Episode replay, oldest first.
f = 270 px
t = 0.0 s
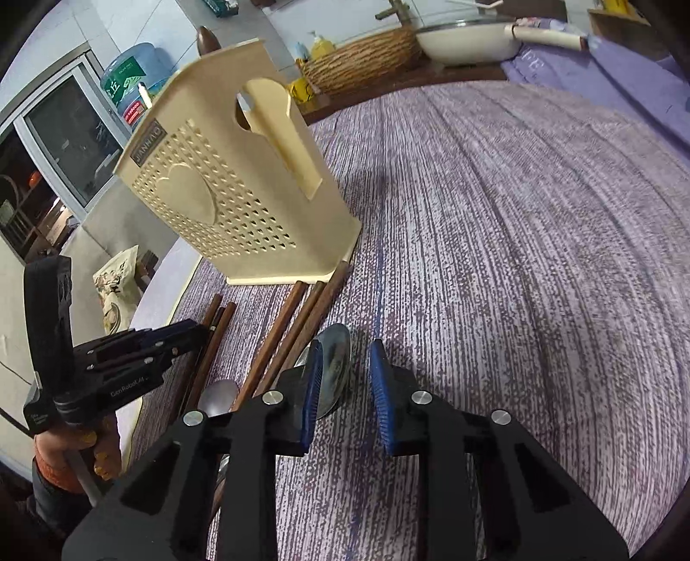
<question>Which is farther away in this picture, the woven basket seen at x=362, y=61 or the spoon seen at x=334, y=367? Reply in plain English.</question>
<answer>The woven basket is the farther one.</answer>
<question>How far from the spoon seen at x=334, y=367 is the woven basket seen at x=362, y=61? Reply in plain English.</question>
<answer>0.721 m or so.</answer>
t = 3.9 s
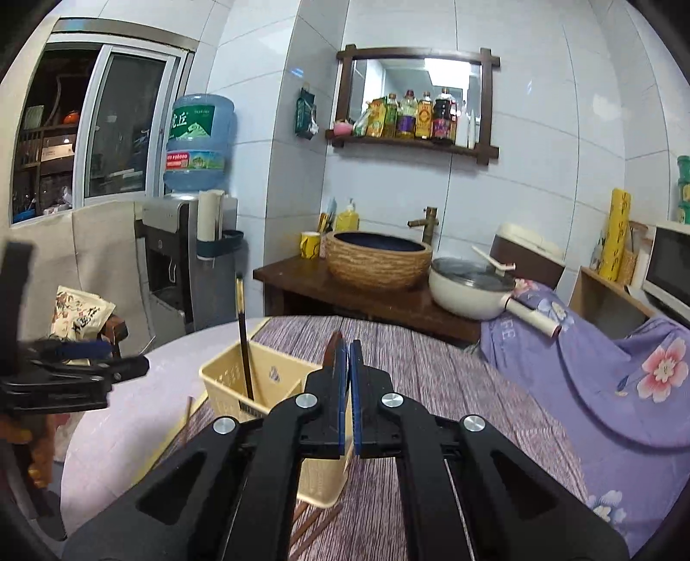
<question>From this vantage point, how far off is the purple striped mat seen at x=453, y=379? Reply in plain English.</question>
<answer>The camera is 0.456 m from the purple striped mat seen at x=453, y=379.</answer>
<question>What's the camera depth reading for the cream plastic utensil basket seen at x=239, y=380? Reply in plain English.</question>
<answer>Its depth is about 0.247 m.</answer>
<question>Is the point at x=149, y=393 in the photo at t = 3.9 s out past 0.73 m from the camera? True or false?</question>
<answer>False.</answer>
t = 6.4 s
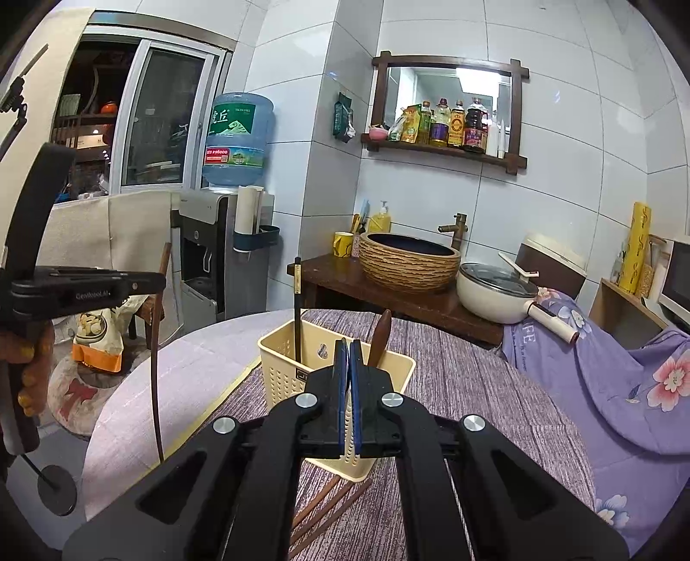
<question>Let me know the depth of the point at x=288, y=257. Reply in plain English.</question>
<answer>1.085 m or so.</answer>
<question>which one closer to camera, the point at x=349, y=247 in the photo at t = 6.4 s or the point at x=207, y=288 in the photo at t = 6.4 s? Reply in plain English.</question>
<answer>I'd say the point at x=207, y=288 in the photo at t = 6.4 s.</answer>
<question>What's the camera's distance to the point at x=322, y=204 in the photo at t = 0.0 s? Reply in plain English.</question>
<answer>Somewhere near 0.162 m.</answer>
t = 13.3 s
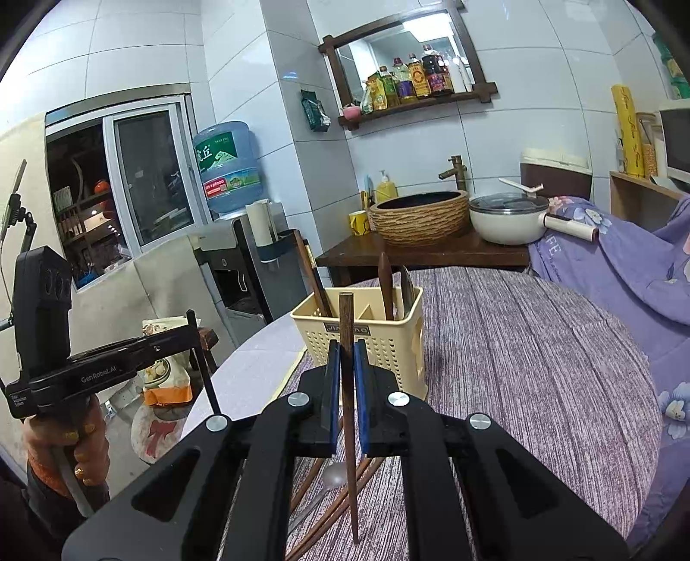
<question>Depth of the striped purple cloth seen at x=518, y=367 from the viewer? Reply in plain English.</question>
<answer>I'd say 0.309 m.</answer>
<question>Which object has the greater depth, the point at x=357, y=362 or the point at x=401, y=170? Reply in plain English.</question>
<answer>The point at x=401, y=170 is farther.</answer>
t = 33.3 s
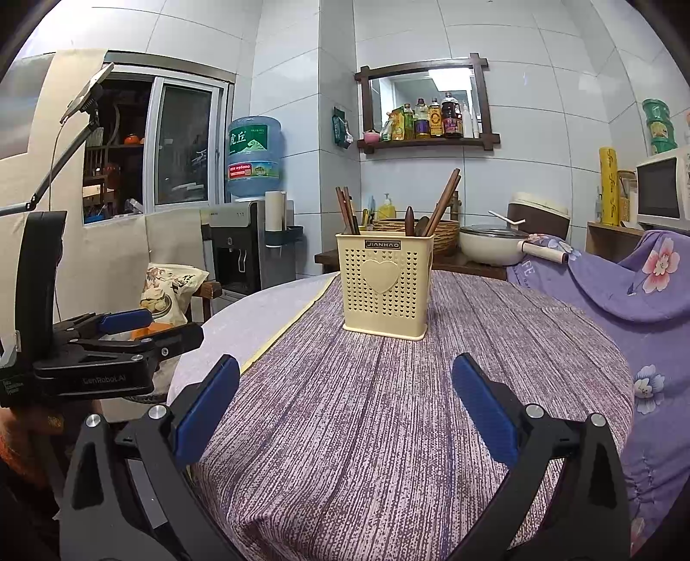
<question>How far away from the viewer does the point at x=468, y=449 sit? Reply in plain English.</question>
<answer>0.178 m from the camera.</answer>
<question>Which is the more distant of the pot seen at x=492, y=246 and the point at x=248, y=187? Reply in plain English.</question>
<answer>The point at x=248, y=187 is further.</answer>
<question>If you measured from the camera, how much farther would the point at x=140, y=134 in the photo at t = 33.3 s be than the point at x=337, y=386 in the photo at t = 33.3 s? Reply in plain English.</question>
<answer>About 0.569 m.</answer>
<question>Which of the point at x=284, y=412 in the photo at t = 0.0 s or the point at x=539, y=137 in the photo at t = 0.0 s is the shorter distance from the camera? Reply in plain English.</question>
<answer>That's the point at x=284, y=412 in the photo at t = 0.0 s.</answer>
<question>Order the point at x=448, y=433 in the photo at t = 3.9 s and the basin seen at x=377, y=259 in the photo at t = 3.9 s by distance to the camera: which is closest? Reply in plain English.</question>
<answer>The closer one is the point at x=448, y=433 in the photo at t = 3.9 s.</answer>
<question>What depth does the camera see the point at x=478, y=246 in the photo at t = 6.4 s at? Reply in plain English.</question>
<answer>It's 1.063 m away.</answer>
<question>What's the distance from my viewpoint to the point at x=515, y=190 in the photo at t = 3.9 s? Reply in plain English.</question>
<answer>Roughly 0.901 m.</answer>
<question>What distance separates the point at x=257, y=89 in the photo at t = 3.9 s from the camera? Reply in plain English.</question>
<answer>Looks like 0.821 m.</answer>
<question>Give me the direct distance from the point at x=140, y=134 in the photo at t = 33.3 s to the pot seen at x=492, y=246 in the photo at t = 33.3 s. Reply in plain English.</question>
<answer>Just about 1.614 m.</answer>
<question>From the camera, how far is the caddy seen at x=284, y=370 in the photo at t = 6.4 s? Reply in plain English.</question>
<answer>Estimated at 0.233 m.</answer>
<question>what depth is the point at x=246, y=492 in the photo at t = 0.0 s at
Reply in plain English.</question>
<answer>0.042 m or so.</answer>
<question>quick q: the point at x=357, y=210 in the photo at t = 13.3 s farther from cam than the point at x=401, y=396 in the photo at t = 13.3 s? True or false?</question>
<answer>True.</answer>
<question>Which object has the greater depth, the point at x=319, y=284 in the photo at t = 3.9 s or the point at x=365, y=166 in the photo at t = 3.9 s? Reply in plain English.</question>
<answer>The point at x=365, y=166 in the photo at t = 3.9 s is deeper.</answer>
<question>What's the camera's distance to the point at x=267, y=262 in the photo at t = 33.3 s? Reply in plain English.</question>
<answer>It's about 1.144 m away.</answer>
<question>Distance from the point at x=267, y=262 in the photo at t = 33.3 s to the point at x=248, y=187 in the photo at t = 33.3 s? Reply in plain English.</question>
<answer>I get 0.353 m.</answer>
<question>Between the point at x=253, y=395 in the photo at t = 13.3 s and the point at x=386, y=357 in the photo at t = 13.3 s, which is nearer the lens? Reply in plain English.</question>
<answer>the point at x=386, y=357 in the photo at t = 13.3 s</answer>
